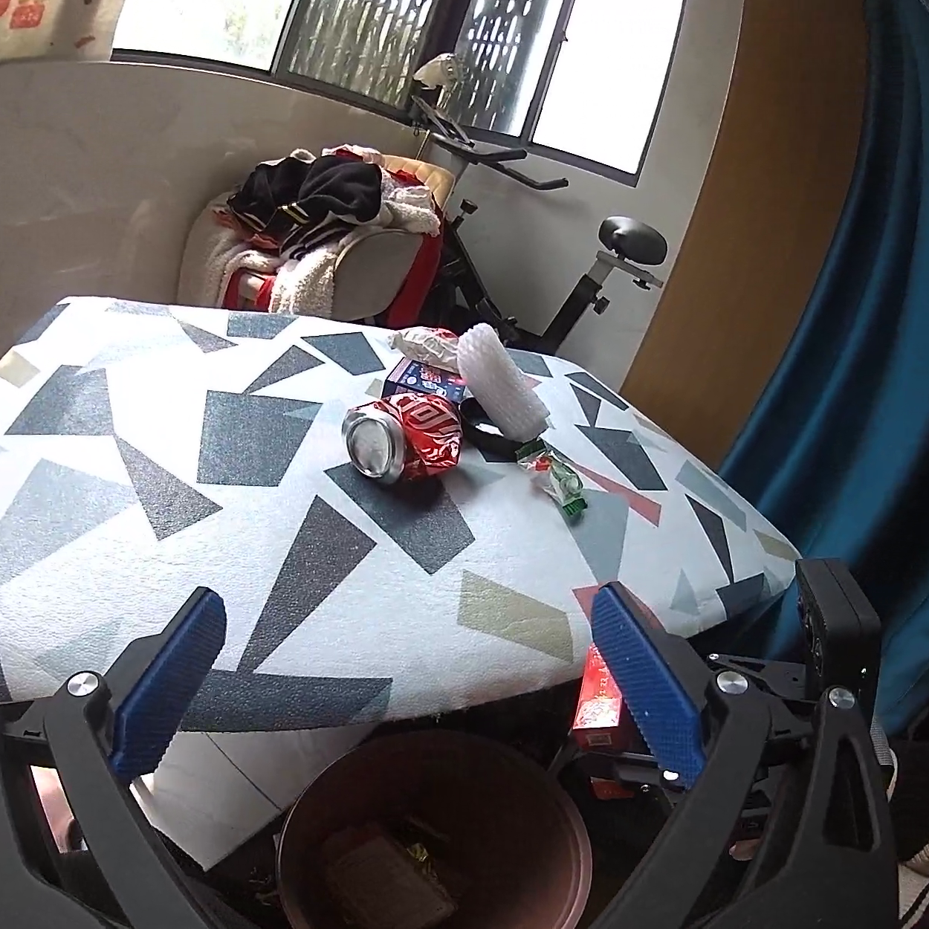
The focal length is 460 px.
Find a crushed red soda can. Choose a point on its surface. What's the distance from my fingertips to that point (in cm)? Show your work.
Where the fingertips would meet: at (403, 576), depth ~ 13.1 cm
Crushed red soda can: at (397, 437), depth ~ 34.6 cm
Forward = object depth - fingertip depth = 34.6 - 13.1 = 21.5 cm
Right of the fingertips ~ -0.5 cm
Down from the fingertips ~ -5.0 cm
Total distance = sqrt(forward**2 + right**2 + down**2) = sqrt(21.5**2 + (-0.5)**2 + (-5.0)**2) = 22.1 cm
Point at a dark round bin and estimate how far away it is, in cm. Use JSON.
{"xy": [517, 836], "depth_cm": 33.2}
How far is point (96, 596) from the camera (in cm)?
21.4
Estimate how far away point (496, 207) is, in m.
1.474
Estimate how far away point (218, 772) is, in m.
0.523
